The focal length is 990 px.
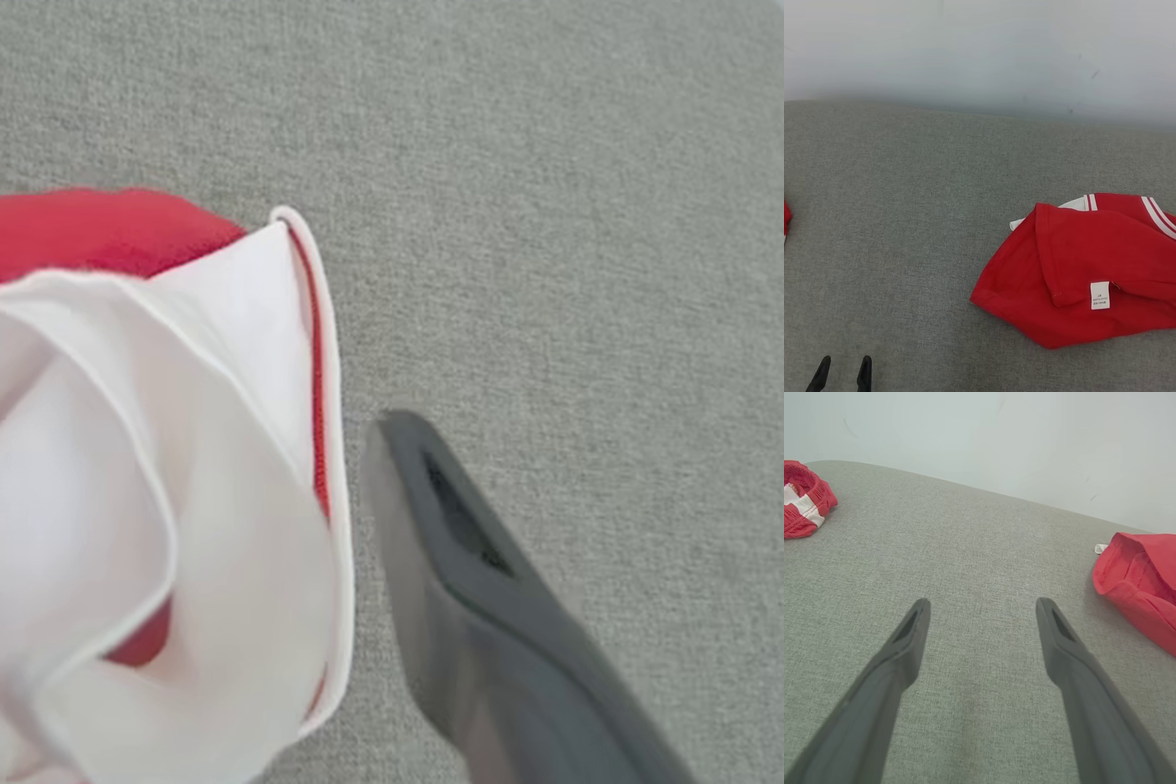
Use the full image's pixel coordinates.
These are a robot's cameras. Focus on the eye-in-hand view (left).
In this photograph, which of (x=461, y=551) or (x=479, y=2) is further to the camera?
(x=479, y=2)

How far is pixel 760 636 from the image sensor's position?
0.869 ft

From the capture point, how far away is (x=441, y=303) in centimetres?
24.4

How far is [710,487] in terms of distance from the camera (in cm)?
27.3

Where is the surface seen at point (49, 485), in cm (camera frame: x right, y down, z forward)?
(-4.2, 1.1, 11.4)

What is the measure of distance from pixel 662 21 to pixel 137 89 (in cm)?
21.2

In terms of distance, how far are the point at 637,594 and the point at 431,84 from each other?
0.467 ft

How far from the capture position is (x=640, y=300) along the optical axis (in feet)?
0.94

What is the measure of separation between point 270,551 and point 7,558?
0.113 ft

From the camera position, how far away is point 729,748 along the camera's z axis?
245 millimetres

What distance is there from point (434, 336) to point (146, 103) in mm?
87

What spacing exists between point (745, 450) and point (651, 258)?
59 mm

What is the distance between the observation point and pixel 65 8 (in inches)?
8.59

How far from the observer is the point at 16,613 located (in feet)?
0.35

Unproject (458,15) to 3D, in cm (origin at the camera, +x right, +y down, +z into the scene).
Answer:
(1.9, -11.0, 29.6)

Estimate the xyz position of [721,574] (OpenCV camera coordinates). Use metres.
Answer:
(0.081, 0.046, 0.264)

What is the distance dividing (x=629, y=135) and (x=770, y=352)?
7.7 centimetres

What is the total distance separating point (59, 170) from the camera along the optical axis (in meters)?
0.20

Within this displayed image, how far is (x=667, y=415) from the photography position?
0.900 feet
